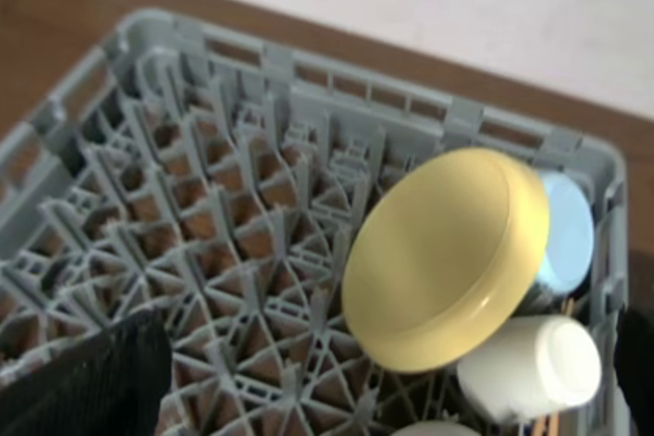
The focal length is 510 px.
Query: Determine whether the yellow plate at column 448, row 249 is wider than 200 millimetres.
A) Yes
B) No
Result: B)
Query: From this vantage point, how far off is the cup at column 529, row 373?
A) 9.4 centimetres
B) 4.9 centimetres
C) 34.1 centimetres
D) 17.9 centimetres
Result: C)
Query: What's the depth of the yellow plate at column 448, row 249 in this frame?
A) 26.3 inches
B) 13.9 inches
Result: B)
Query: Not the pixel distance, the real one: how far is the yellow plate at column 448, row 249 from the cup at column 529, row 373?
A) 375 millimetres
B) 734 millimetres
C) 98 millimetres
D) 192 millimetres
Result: C)
